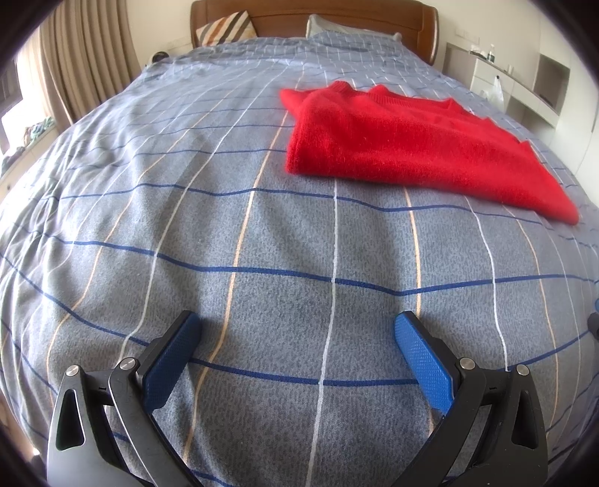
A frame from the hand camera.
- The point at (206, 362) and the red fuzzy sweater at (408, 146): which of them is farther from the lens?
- The red fuzzy sweater at (408, 146) sits farther back.
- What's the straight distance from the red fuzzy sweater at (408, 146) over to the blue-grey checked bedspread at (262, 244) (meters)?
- I'd say 0.13m.
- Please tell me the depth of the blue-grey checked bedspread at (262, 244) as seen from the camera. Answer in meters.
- I'd estimate 0.11m.
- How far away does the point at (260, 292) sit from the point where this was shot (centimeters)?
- 9cm or so.
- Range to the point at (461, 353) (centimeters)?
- Roughly 7cm.
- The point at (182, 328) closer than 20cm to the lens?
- yes
